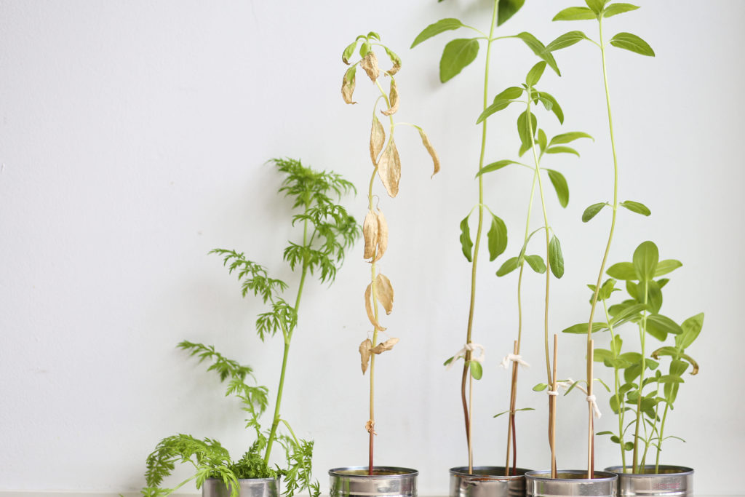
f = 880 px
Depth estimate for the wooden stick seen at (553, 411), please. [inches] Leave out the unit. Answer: 28.9
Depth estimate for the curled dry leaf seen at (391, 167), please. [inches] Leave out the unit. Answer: 28.0
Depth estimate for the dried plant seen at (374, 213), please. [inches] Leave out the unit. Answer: 27.9
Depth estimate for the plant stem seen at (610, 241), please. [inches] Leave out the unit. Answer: 29.2
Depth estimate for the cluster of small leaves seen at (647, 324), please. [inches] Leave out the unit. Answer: 31.1
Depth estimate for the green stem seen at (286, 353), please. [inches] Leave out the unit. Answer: 31.2
